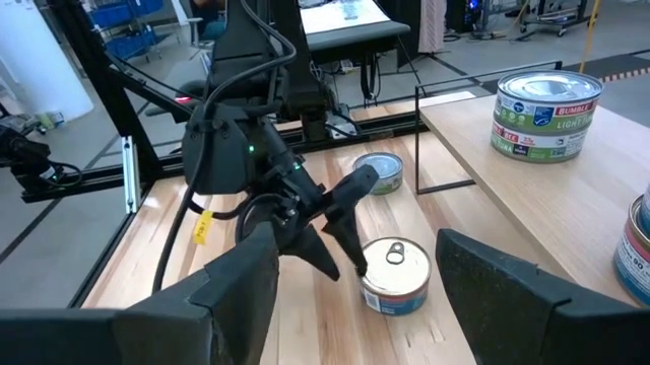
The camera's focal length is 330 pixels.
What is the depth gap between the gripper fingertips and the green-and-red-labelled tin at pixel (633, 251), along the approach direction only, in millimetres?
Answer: Estimated 68mm.
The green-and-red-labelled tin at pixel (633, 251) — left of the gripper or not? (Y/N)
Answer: N
